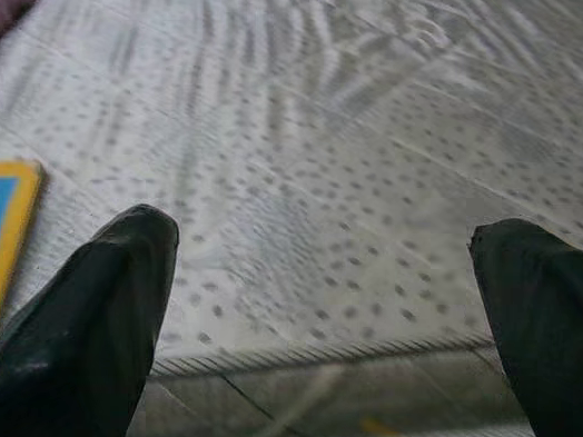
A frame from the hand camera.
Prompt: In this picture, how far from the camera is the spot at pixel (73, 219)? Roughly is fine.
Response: The camera sees the spot at pixel (73, 219) at a depth of 314 millimeters.

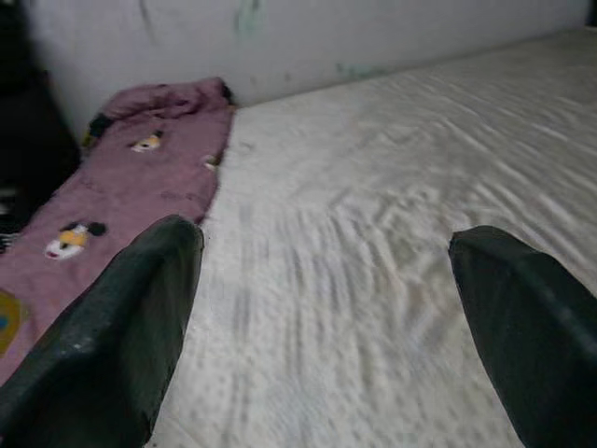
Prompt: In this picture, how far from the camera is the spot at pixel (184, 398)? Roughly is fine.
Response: The camera sees the spot at pixel (184, 398) at a depth of 434 millimeters.

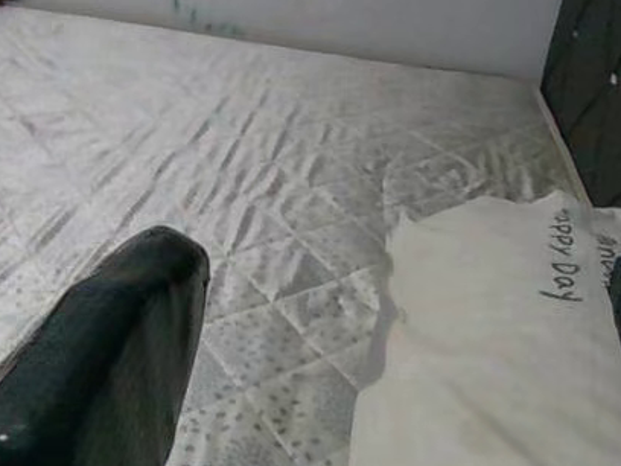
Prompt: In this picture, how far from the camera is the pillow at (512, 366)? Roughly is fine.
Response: The camera sees the pillow at (512, 366) at a depth of 430 millimeters.

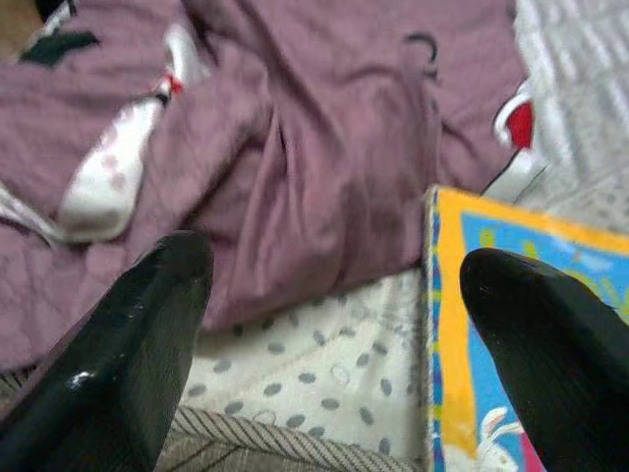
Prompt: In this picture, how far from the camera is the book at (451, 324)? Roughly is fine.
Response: The camera sees the book at (451, 324) at a depth of 214 millimeters.

